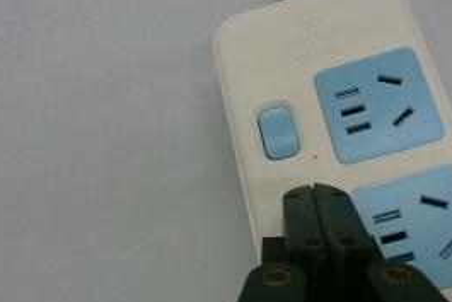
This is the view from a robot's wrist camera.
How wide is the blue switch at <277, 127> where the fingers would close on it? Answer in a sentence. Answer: The blue switch at <277, 127> is approximately 0.4 inches in width.
